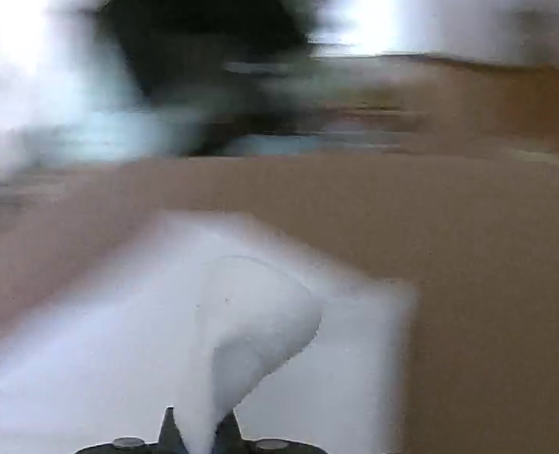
please estimate depth for the spot at pixel x=81, y=110
Measure in centimeters.
114.6 centimetres
I want the one farther from the camera, the spot at pixel x=362, y=105 or the spot at pixel x=39, y=37.
The spot at pixel x=362, y=105
depth of the spot at pixel x=175, y=36
Measure in centimeters.
130.5 centimetres
The spot at pixel x=15, y=4 is how far from the camera, in centimeters?
100.1 centimetres
How far is the spot at pixel x=81, y=110 away from the spot at pixel x=39, y=37, in centimeters?
18.3 centimetres
Order the spot at pixel x=100, y=107 and the spot at pixel x=189, y=60 by distance to the camera: which is closest?
The spot at pixel x=100, y=107
